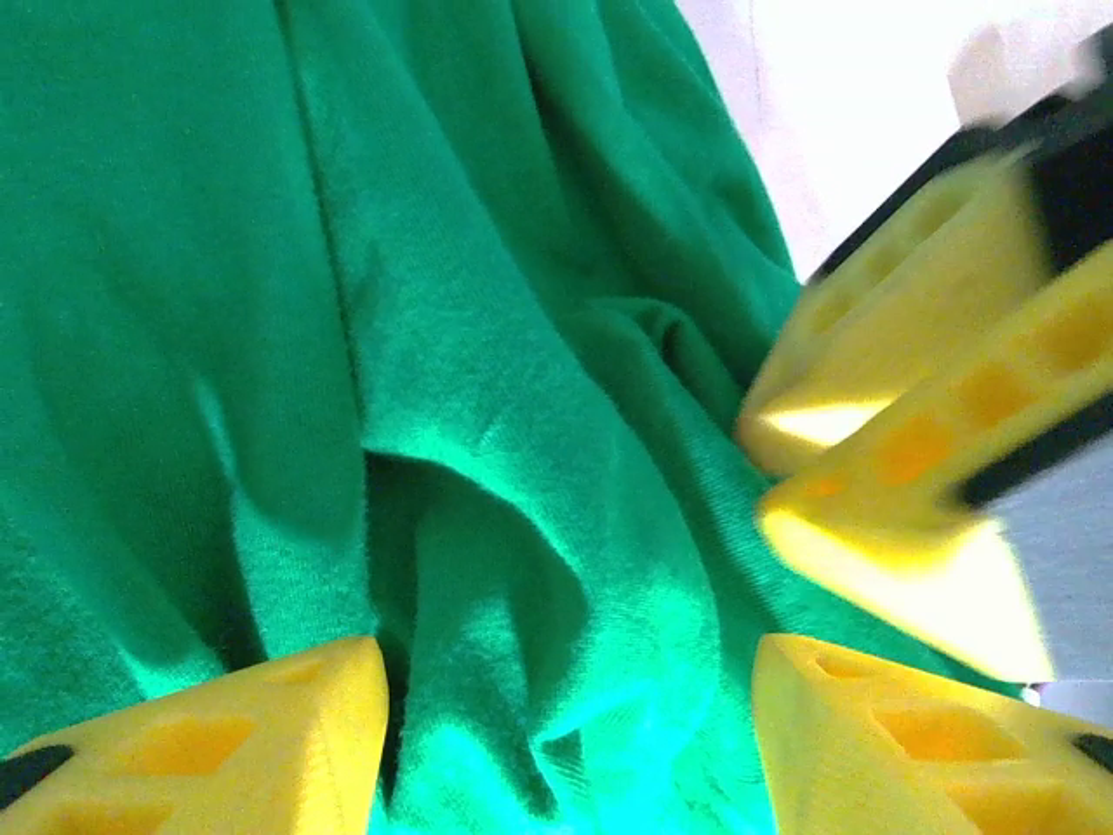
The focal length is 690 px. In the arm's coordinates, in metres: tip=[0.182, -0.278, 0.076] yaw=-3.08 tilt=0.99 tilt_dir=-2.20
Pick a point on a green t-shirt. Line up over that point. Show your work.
Green t-shirt: at (240, 453)
Where the gripper would land: (549, 669)
Offset right in the picture ≈ -0.030 m
Offset up in the picture ≈ 0.034 m
Picture right, in the arm's axes = (cos(yaw), sin(yaw)) = (cos(-3.08), sin(-3.08)) = (-0.998, -0.062)
Picture up, in the arm's axes = (-sin(yaw), cos(yaw)) = (0.062, -0.998)
Move = offset right × picture right + offset up × picture up = -0.030 × (-0.998, -0.062) + 0.034 × (0.062, -0.998) = (0.032, -0.032) m
New position = tip + move = (0.182, -0.278) + (0.032, -0.032) = (0.214, -0.310) m
Length of the move = √(0.032² + (-0.032)²) = 0.045 m
Lined up before the move (within 0.02 m)? 0.045 ≥ 0.02, so no
